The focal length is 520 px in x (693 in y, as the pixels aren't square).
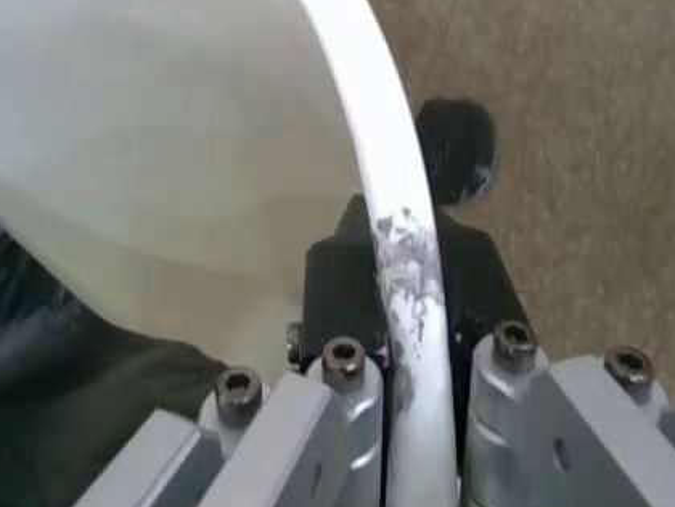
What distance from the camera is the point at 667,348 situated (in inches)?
11.72

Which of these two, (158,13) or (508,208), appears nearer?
(158,13)

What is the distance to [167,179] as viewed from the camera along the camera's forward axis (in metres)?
0.234

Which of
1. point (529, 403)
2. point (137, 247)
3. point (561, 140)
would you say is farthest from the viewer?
point (561, 140)

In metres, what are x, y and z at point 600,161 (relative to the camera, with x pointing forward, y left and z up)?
(0.332, -0.168, 0.044)

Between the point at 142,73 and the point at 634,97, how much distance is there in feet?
0.969

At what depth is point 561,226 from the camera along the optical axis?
13.28 inches

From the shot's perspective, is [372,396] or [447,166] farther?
[447,166]

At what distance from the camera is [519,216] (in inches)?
13.91

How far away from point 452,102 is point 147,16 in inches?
10.24

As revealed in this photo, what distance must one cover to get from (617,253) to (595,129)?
0.208 feet

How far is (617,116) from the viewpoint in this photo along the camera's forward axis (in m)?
0.332

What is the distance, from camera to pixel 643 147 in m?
0.321

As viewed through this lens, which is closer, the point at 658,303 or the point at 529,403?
the point at 529,403

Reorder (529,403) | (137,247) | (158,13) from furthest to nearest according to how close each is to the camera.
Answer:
1. (137,247)
2. (158,13)
3. (529,403)

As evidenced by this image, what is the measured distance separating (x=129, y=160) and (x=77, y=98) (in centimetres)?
2.9

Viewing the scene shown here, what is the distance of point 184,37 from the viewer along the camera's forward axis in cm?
18.5

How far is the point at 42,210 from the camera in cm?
23.0

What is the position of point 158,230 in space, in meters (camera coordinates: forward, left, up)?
(0.249, 0.086, 0.008)

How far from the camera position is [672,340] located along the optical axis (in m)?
0.297

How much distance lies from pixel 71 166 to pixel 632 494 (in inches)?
9.08

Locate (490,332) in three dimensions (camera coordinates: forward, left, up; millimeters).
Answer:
(97, -28, -11)
